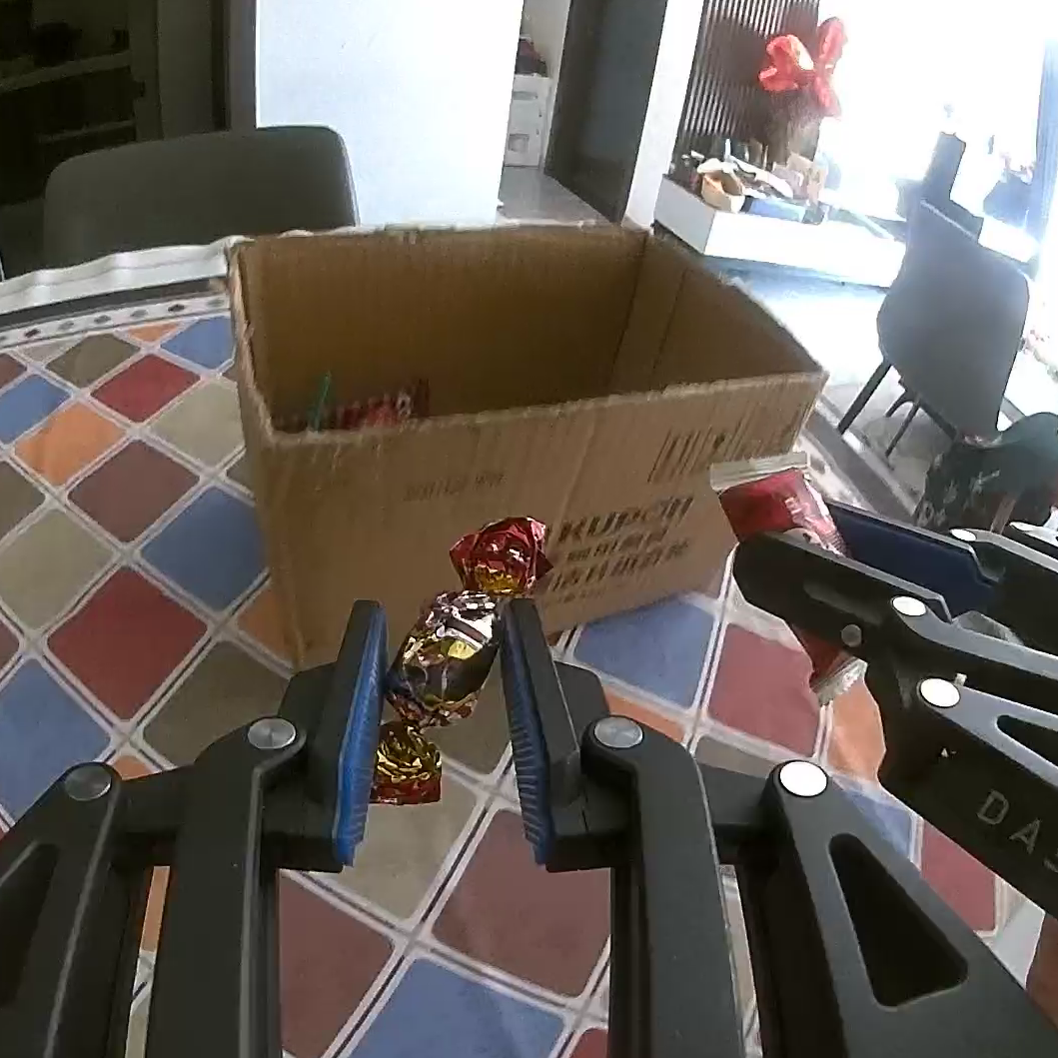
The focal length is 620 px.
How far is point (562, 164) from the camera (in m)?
3.322
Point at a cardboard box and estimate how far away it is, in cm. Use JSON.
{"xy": [590, 372], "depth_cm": 37.8}
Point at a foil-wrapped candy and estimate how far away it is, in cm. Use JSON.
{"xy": [441, 664], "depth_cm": 10.9}
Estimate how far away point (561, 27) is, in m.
2.816
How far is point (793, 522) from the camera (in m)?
0.129
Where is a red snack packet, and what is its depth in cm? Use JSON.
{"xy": [779, 502], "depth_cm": 13.2}
